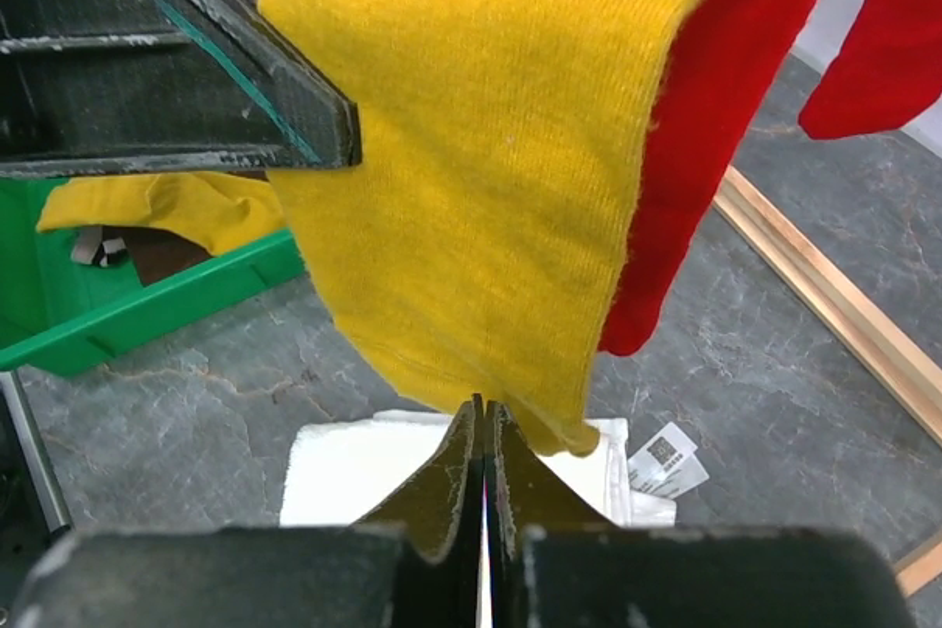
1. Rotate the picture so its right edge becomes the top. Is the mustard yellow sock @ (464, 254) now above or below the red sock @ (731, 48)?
Below.
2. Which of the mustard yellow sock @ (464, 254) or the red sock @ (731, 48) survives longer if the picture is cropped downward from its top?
The mustard yellow sock.
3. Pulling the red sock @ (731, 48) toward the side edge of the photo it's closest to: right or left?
Right.
